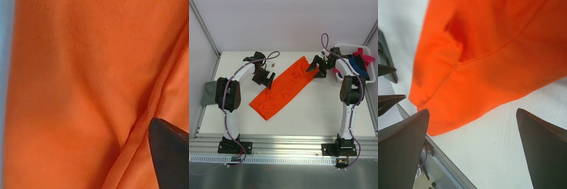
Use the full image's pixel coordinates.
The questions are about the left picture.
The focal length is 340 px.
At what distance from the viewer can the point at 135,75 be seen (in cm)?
20.9

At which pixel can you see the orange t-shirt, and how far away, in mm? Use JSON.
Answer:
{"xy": [123, 47], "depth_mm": 194}

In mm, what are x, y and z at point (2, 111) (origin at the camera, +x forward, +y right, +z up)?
(201, -56, -10)

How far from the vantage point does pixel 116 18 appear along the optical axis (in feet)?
0.597

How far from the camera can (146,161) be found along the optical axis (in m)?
0.240

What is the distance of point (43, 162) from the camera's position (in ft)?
0.740

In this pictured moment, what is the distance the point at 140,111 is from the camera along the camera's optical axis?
0.225 metres

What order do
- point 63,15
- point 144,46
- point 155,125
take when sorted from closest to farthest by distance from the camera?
point 155,125, point 63,15, point 144,46

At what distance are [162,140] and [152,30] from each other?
8.0cm

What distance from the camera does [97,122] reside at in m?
0.221

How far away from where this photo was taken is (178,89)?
222mm

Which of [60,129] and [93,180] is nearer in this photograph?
[60,129]

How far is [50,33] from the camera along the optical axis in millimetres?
175

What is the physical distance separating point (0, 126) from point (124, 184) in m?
0.099

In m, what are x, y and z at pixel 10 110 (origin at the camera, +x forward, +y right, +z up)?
(0.197, -0.050, -0.009)

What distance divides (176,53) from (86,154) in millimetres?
89

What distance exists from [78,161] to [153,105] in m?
0.065

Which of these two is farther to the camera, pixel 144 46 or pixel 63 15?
pixel 144 46
